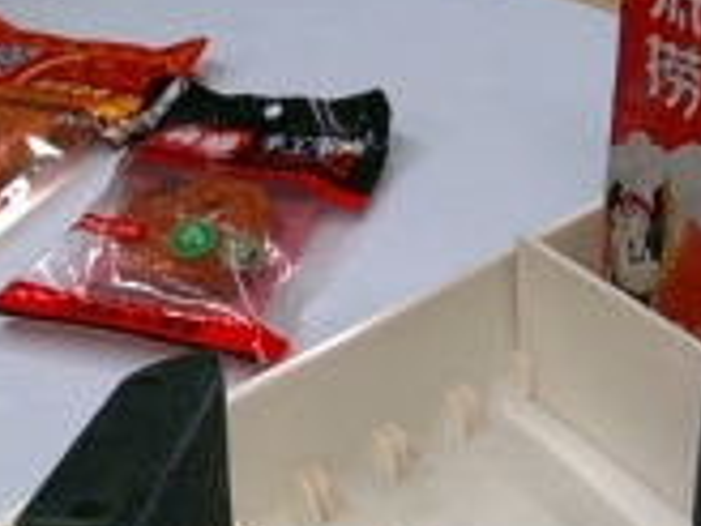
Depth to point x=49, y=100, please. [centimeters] about 44.7 centimeters
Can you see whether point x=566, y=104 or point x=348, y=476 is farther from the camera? point x=566, y=104
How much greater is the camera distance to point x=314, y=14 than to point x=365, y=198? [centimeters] about 16.2 centimeters
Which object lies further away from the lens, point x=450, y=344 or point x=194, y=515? point x=450, y=344
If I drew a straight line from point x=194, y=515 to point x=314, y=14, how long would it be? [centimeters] about 47.4 centimeters
